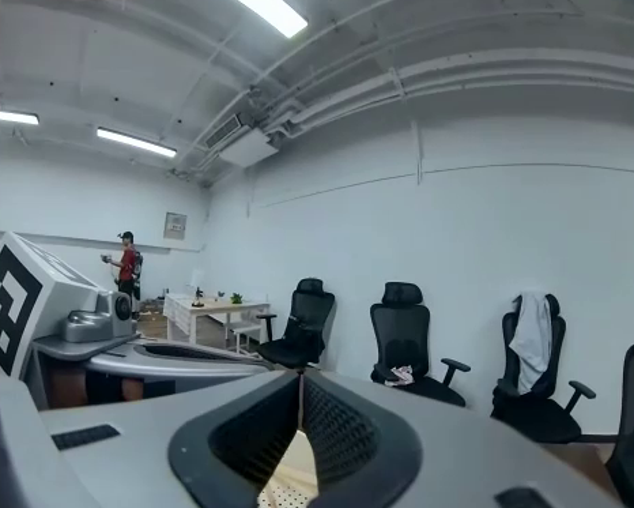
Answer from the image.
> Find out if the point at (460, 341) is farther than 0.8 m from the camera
Yep
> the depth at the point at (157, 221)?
Approx. 3.70 m
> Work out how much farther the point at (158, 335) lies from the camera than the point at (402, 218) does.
Approx. 0.80 m
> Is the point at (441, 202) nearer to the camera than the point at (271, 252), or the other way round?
The point at (441, 202)
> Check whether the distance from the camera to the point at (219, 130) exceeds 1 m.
Yep
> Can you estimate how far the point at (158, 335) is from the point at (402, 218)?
Approx. 3.77 m
